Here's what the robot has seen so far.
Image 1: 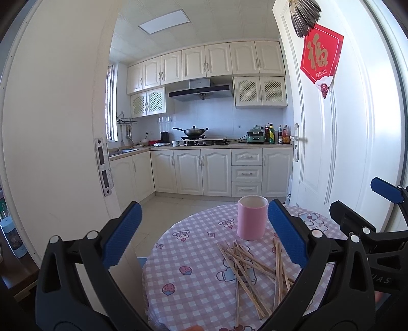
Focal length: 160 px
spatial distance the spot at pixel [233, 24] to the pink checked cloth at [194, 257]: 218.9cm.
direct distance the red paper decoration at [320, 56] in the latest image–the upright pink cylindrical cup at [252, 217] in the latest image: 74.4cm.
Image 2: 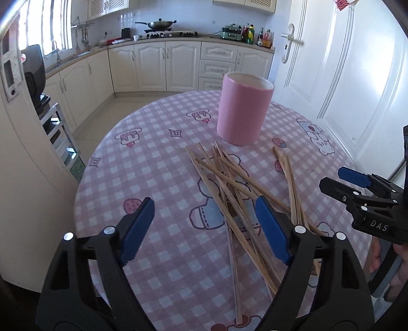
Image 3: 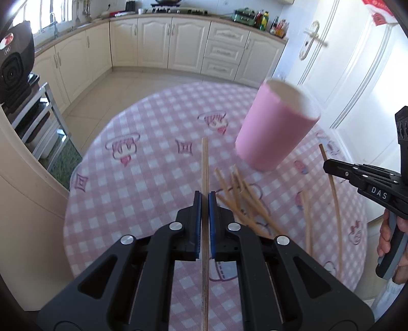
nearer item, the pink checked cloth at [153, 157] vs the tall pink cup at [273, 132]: The tall pink cup.
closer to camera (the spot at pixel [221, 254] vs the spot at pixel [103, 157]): The spot at pixel [221, 254].
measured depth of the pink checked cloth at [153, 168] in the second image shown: 21.9cm.
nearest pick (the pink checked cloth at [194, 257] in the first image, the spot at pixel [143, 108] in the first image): The pink checked cloth at [194, 257] in the first image.
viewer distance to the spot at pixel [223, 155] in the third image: 22.2cm.
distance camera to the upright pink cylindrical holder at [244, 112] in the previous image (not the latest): 22.1cm.
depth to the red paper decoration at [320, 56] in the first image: 46.0cm.
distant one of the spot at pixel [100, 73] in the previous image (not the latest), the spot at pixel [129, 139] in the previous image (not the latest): The spot at pixel [100, 73] in the previous image (not the latest).
